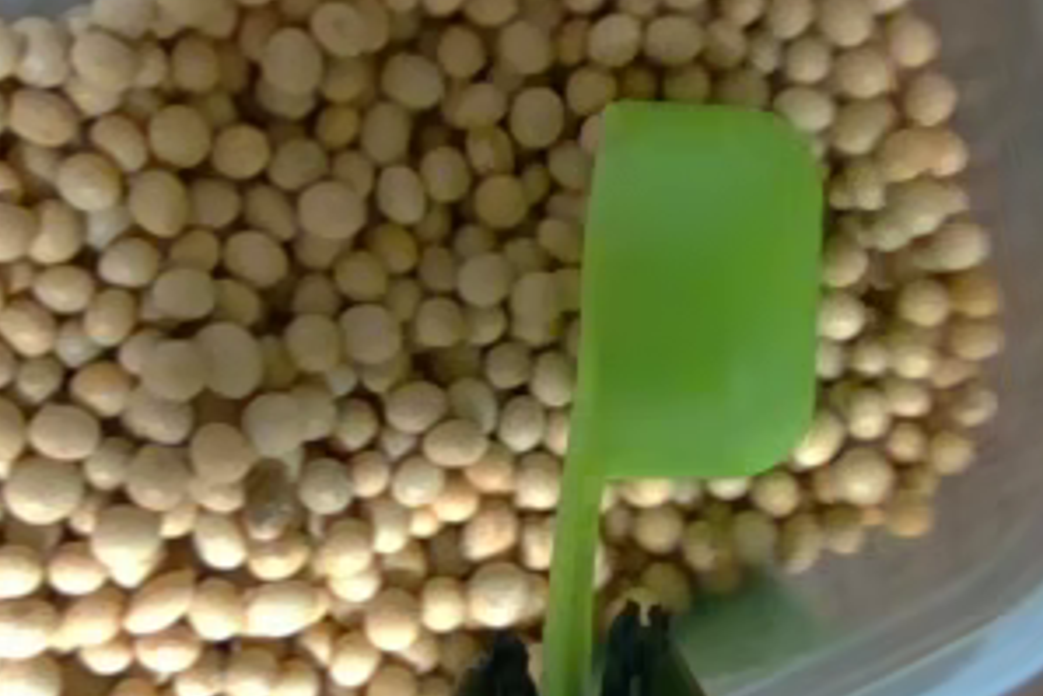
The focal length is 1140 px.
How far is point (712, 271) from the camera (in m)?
0.112
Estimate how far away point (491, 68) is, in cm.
13.4
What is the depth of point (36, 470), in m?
0.120
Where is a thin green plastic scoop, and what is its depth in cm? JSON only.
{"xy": [694, 334], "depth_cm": 11.1}
